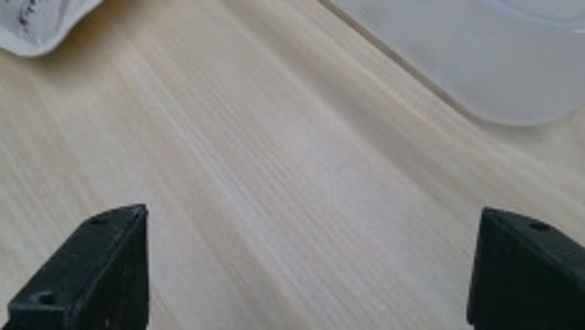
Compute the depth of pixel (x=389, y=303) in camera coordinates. Pixel (x=389, y=303) has a depth from the camera of 150 mm.
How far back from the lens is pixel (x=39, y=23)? Looking through the camera, pixel (x=39, y=23) is about 199 mm away.
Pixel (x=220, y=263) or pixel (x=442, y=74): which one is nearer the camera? Comparing how far pixel (x=220, y=263) and pixel (x=442, y=74) are from the camera, the nearer is pixel (x=220, y=263).
